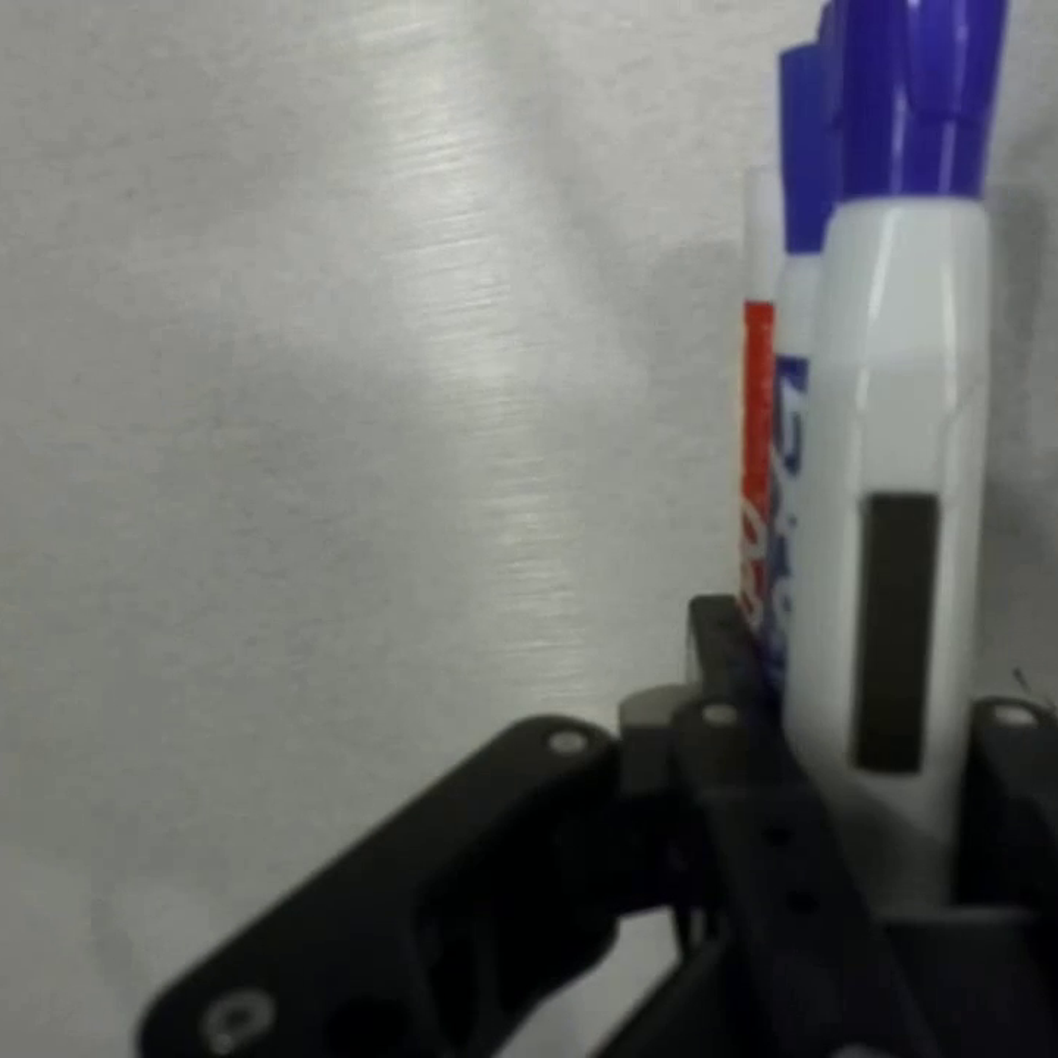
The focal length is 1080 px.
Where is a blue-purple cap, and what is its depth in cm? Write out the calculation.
Pixel: (920, 46)
Edge pixels: (838, 100), (994, 100)
Span in pixels = 994 - 838 = 156 px
Physical span ≈ 1.5 cm
Distance from the camera = focal length * physical span / span in pixels = 1080 * 1.5 / 156 = 10.4 cm
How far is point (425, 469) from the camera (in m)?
0.261
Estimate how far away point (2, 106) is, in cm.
24.9
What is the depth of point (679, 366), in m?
0.240
